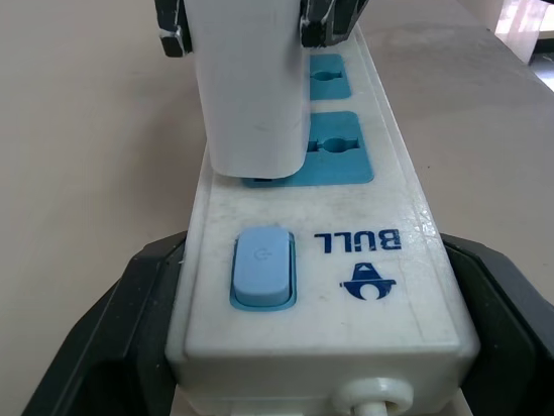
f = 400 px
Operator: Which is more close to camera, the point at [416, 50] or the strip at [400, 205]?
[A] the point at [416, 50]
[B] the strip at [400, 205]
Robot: B
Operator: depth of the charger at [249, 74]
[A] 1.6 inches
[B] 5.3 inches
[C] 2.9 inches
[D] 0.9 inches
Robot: C
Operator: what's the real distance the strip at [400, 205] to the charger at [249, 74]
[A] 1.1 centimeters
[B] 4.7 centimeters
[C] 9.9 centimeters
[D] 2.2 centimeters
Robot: B
